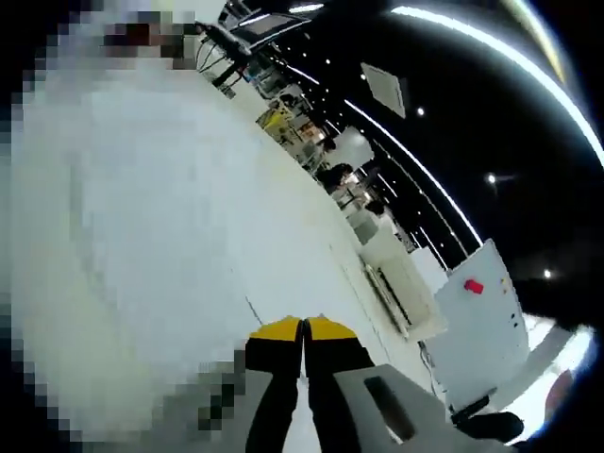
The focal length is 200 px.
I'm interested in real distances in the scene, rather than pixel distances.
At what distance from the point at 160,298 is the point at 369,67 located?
3785 millimetres

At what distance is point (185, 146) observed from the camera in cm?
16.2

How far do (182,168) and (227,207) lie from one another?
0.057 m

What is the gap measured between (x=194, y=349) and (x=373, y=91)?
4.234 m

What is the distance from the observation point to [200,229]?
0.129 metres

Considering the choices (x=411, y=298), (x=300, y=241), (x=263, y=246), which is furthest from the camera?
(x=411, y=298)

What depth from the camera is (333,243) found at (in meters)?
0.458

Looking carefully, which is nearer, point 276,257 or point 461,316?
point 276,257

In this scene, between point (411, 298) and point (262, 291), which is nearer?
point (262, 291)

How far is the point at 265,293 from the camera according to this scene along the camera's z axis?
0.495 feet

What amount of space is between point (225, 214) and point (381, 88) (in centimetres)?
377.5

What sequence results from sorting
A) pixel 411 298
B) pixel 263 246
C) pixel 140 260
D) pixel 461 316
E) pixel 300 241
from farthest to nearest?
pixel 461 316 → pixel 411 298 → pixel 300 241 → pixel 263 246 → pixel 140 260

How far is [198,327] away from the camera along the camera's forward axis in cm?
8.3

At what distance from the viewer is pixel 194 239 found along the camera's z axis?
11.9 centimetres

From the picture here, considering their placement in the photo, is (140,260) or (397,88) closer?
(140,260)

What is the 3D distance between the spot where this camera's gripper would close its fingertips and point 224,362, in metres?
0.072

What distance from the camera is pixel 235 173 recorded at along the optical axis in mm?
232

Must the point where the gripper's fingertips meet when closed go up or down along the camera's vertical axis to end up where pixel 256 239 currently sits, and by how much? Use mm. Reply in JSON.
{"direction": "up", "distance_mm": 46}

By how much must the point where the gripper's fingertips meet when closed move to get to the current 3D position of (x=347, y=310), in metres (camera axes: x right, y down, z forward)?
(0.055, 0.067, 0.145)

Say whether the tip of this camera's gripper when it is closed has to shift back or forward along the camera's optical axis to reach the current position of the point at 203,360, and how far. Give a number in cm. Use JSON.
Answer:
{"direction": "back", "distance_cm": 5.5}

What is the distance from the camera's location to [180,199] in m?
0.125

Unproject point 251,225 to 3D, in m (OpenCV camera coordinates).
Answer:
(-0.052, -0.004, 0.195)

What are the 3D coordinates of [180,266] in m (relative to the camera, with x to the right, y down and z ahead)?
(-0.070, 0.022, 0.097)

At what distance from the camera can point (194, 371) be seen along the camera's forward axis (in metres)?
0.064

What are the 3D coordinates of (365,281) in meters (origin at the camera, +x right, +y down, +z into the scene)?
(0.172, 0.144, 0.511)

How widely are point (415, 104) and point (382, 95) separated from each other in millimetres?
649
